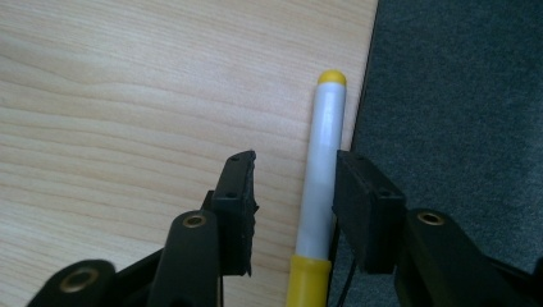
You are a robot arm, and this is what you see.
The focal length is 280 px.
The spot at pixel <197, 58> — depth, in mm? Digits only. 154
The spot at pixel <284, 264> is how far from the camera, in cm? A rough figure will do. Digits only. 13
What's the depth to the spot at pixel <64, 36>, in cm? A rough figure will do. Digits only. 16
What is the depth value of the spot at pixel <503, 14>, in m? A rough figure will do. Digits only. 0.92
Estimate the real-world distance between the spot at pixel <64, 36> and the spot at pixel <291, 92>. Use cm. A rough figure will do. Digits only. 13
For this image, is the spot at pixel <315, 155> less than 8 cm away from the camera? no
